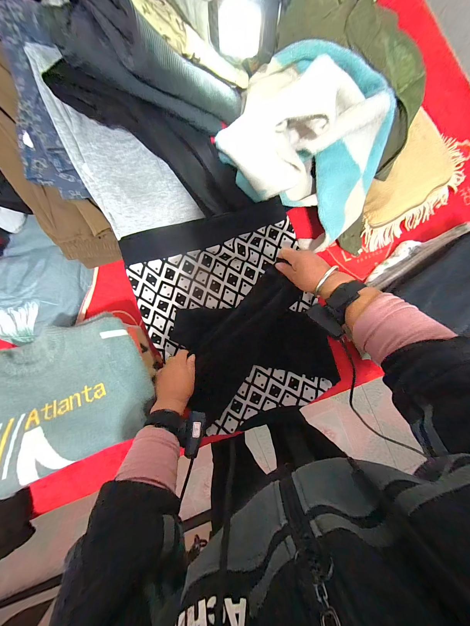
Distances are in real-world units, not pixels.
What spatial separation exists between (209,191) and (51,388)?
0.510 meters

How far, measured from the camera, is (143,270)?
1.606 feet

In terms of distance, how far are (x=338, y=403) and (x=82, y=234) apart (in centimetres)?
130.4

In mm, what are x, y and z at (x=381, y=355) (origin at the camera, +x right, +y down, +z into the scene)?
(203, 58, 309)

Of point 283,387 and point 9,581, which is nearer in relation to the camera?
point 283,387

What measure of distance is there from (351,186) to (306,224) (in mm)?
119

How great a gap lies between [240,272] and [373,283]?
0.313 m

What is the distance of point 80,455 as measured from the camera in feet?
1.336

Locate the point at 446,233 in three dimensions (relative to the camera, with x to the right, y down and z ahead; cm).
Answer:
(52.0, -19.5, 55.0)

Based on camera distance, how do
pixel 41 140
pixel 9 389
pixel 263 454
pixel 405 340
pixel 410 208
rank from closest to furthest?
pixel 405 340, pixel 41 140, pixel 9 389, pixel 410 208, pixel 263 454

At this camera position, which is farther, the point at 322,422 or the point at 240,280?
the point at 322,422

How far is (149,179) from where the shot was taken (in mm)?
451

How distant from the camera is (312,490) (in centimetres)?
20.9

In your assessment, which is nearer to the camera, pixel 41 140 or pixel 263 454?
pixel 41 140

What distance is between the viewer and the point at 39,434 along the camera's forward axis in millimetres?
408

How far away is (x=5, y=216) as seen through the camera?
1.680 feet

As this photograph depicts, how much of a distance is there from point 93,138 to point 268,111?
1.077 feet

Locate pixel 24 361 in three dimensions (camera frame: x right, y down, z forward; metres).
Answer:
(-0.447, 0.103, 0.476)

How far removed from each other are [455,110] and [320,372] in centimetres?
79.3

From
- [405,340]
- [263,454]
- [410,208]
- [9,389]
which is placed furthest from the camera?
[263,454]

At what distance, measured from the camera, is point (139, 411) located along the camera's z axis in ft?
1.385

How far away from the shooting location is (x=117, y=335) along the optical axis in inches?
17.28

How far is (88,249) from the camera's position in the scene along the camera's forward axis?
49.6cm
